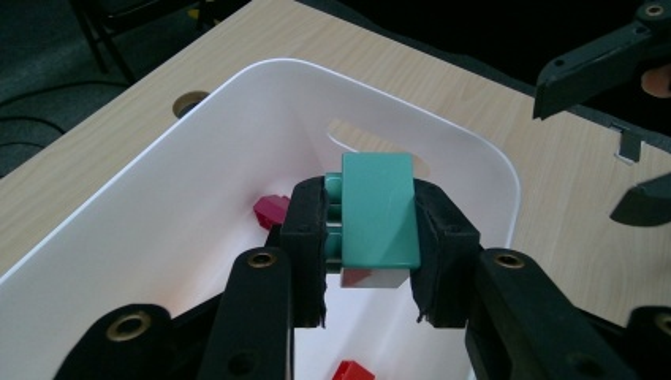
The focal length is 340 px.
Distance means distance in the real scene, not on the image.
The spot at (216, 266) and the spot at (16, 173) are two hundred thirty-nine millimetres apart.
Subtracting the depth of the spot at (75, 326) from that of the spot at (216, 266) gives one hundred four millimetres.
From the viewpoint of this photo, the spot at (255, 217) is three hundred thirteen millimetres away.
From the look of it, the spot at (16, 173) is three hundred forty-one millimetres from the camera.
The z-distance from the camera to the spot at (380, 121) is two hundred twenty-seven millimetres.
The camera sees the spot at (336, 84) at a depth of two hundred twenty-four millimetres.
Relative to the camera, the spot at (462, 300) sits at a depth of sixty-eight millimetres.
